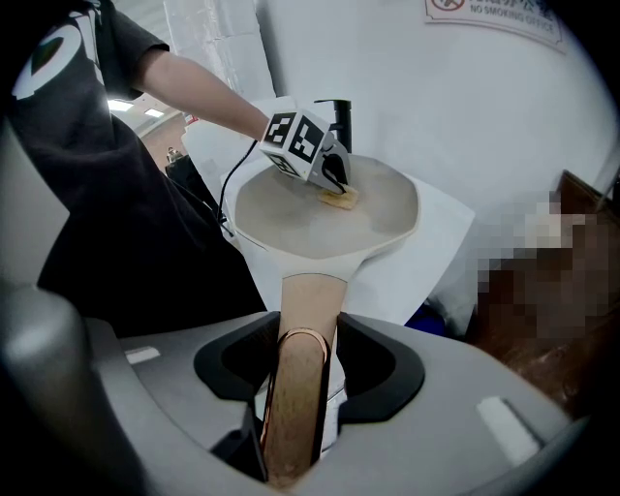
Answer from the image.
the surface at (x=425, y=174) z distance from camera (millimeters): 289
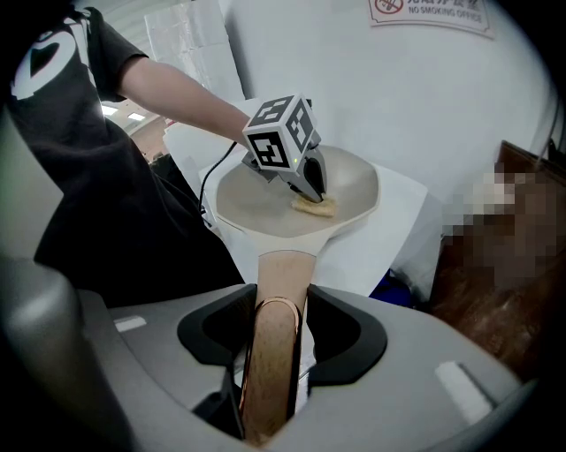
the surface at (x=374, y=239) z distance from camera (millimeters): 178
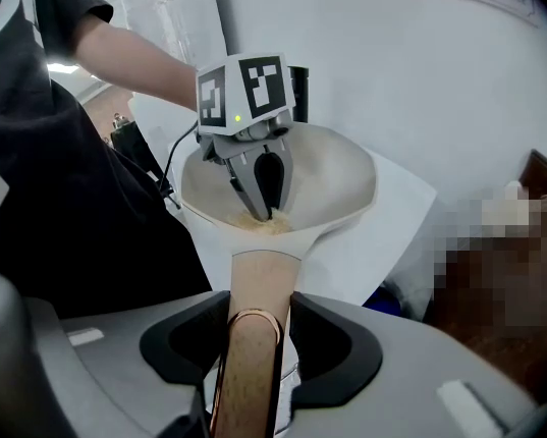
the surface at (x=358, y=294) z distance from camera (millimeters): 146
